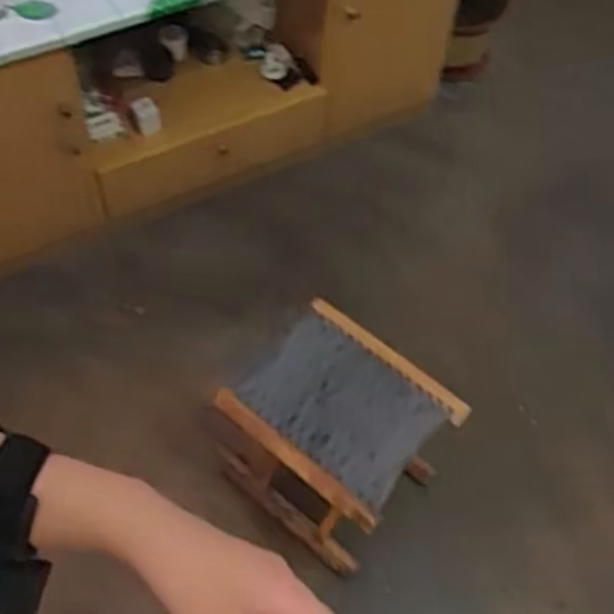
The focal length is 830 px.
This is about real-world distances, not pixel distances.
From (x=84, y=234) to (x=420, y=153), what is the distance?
2.633 feet

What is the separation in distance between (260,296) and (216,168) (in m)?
0.276

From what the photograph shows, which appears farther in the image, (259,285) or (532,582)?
(259,285)

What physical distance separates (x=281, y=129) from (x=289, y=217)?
0.200m

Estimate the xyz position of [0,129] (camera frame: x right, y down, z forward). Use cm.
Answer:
(-50.5, -29.2, 135.2)

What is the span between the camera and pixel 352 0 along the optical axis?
4.890 feet

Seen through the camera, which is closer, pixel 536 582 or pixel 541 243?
pixel 536 582

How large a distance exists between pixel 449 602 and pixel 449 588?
21 mm

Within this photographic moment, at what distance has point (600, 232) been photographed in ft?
5.987

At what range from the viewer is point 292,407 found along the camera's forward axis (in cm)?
123.7

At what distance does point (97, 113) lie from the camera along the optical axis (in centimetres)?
154.0

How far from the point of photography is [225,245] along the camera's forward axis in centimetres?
171.1

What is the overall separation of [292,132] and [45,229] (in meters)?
0.524

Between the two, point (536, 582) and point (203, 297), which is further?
point (203, 297)

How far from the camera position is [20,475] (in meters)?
0.454

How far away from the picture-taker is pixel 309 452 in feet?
3.957

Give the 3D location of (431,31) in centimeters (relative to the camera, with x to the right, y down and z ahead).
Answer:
(23.5, -52.1, 154.0)

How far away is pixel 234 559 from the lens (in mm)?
474

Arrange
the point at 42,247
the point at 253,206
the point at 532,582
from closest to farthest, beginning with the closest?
the point at 532,582
the point at 42,247
the point at 253,206

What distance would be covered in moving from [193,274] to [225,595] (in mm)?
1246

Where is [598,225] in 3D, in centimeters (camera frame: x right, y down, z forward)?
(64.5, -18.1, 183.3)

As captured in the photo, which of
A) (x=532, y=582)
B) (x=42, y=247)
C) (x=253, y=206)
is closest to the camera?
(x=532, y=582)

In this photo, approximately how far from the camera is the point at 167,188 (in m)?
1.648
